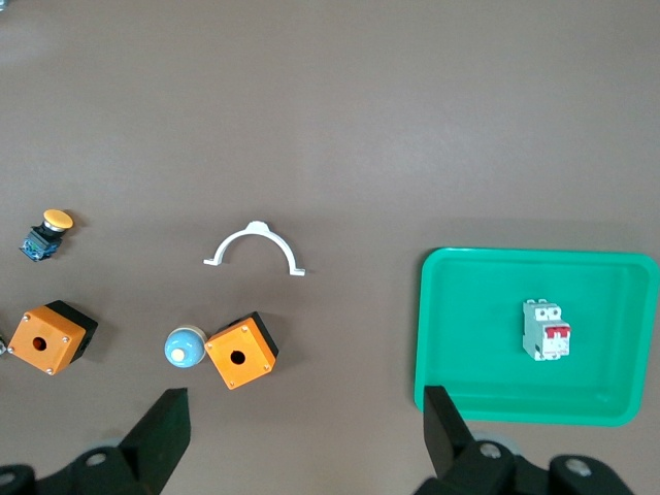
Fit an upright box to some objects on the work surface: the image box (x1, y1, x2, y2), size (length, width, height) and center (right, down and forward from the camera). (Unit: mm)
- orange box: [206, 312, 278, 389]; [86, 83, 63]; [-127, 147, 600] mm
- white plastic arch handle: [204, 221, 305, 276]; [145, 72, 21]; [-109, -2, 596] mm
- blue round object: [164, 326, 205, 368]; [58, 56, 40]; [-220, 150, 618] mm

